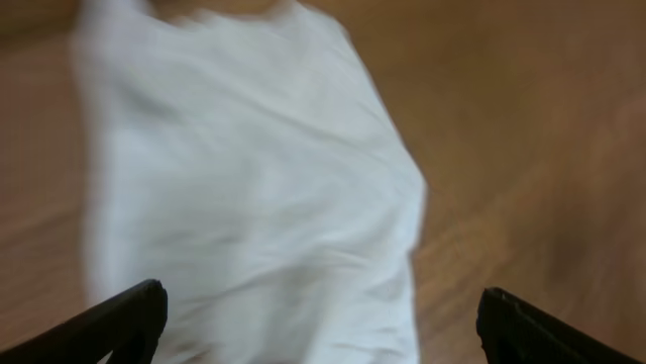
the spot at pixel (278, 301) depth value (meters) = 0.32
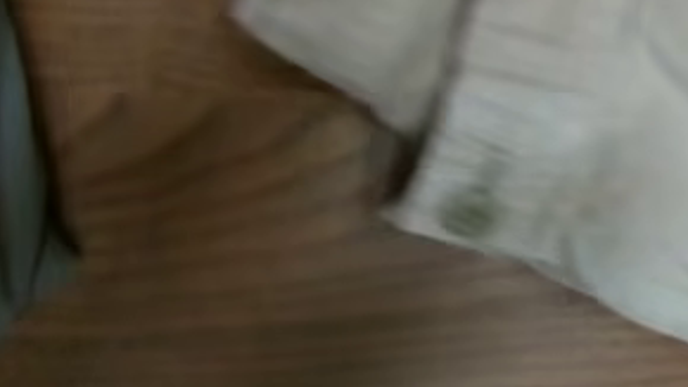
the spot at pixel (413, 176) depth value (meters) = 0.26
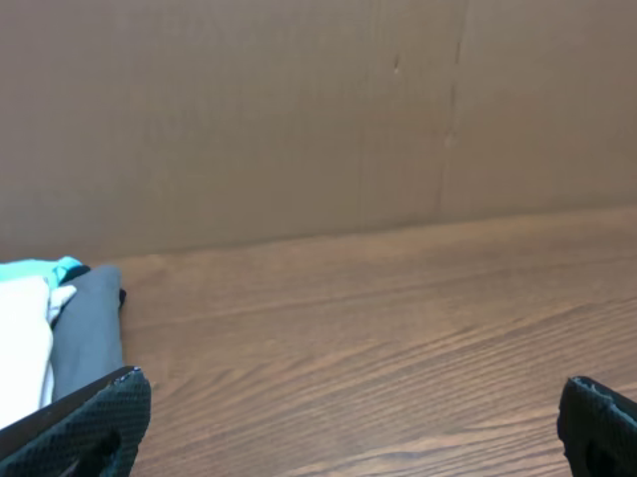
the spot at pixel (154, 448) depth value (meters) = 0.35
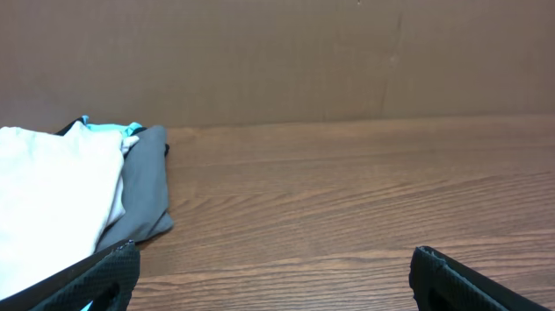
the spot at pixel (397, 71) depth value (meters) = 0.64
